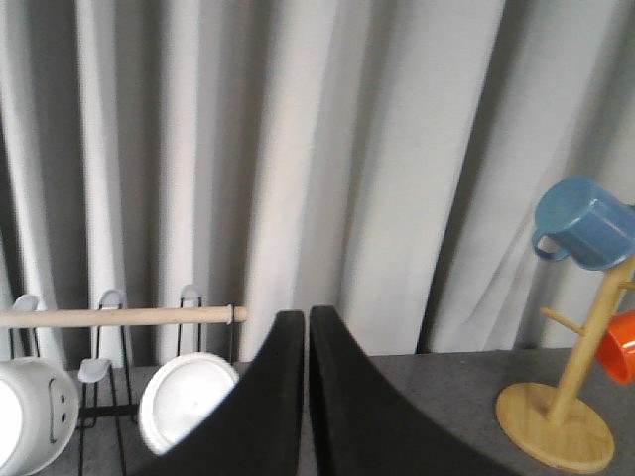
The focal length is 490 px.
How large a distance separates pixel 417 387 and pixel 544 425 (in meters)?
0.15

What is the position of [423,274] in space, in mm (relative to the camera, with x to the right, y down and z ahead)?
(133, 73, 615)

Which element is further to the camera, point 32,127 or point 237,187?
point 237,187

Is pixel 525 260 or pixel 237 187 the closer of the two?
pixel 237 187

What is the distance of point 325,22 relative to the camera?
449mm

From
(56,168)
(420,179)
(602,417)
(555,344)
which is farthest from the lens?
(555,344)

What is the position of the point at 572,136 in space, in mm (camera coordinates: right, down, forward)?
(314, -98, 604)

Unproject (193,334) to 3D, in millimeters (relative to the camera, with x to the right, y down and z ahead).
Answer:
(-151, 144, 592)

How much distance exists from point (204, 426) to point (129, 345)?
1.891ft

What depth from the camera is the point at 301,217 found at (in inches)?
20.93

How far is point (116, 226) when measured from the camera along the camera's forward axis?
20.09 inches

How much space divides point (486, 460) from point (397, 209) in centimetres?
52.2

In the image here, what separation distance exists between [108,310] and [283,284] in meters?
0.21

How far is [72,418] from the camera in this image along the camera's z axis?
1.329 feet

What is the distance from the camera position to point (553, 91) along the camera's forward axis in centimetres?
54.4

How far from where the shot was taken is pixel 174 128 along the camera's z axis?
474 mm

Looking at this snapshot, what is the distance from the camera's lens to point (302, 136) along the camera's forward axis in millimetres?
489

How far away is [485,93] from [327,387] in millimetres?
557

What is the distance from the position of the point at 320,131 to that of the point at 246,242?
171mm

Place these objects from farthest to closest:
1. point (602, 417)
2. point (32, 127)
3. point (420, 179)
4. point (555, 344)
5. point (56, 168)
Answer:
point (555, 344)
point (602, 417)
point (420, 179)
point (56, 168)
point (32, 127)

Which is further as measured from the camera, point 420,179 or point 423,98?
point 420,179

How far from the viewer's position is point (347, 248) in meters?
0.63

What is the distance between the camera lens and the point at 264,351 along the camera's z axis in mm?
91
